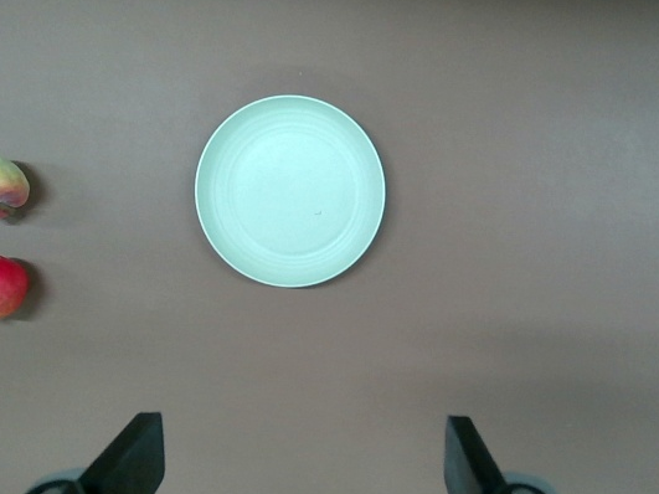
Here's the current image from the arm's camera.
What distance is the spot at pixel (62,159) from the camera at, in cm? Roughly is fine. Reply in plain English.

The depth of the spot at pixel (62,159) is 61 cm.

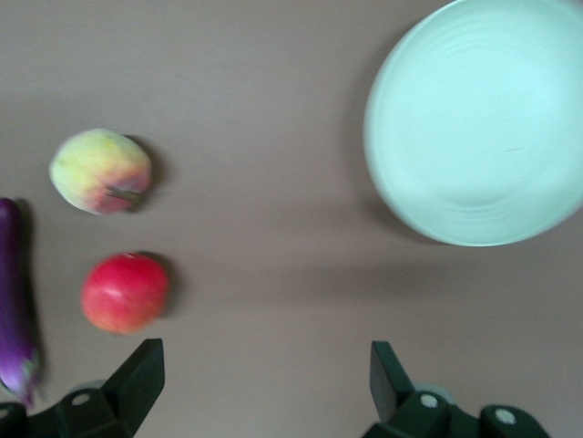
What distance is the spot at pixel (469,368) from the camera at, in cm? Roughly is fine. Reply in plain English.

The depth of the spot at pixel (469,368) is 41 cm.

